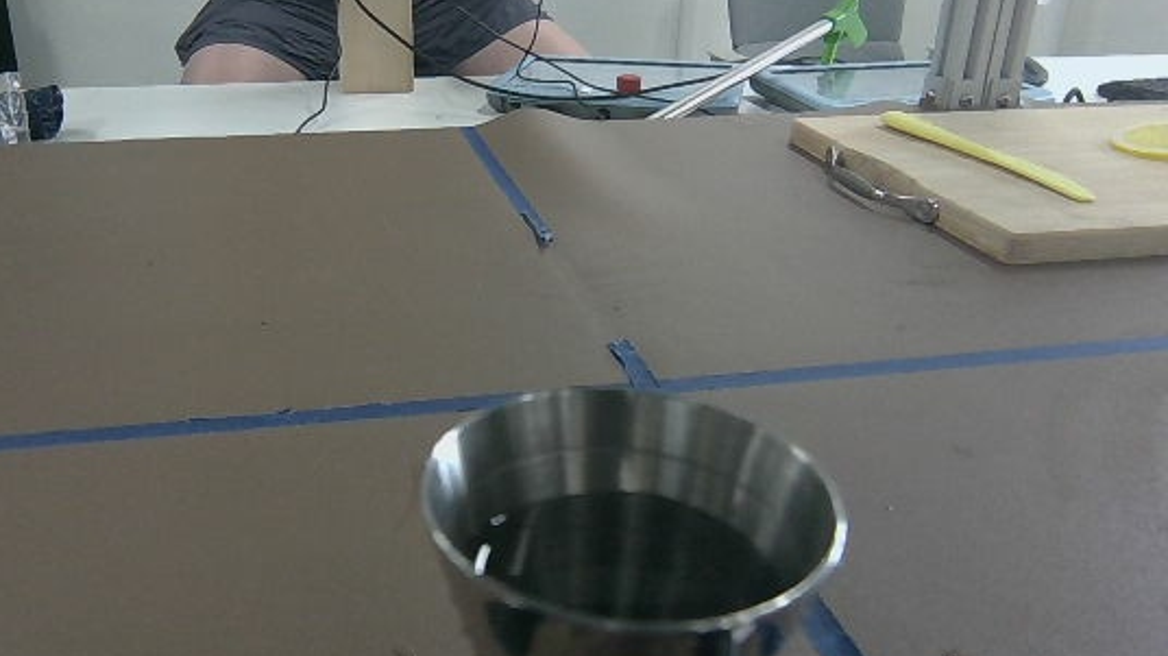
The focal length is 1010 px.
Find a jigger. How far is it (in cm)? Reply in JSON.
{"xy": [637, 541], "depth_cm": 13.9}
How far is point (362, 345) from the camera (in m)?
0.414
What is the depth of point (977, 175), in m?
0.573
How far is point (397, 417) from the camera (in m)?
0.361
